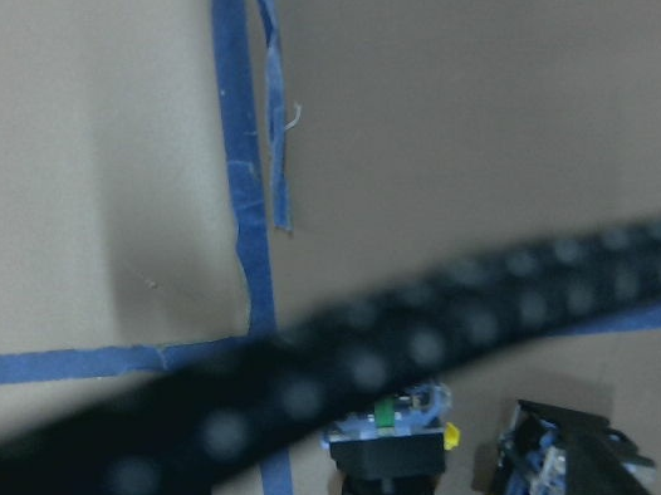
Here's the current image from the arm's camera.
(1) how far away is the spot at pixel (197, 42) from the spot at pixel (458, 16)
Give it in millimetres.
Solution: 74 mm.
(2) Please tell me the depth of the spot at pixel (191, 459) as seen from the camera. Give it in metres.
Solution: 0.141 m.
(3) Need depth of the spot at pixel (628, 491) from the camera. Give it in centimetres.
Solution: 11.7 cm.
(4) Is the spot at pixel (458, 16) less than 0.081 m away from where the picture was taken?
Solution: No.
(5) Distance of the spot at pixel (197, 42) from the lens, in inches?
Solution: 6.5 in.
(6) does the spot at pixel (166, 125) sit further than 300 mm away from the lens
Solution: No.
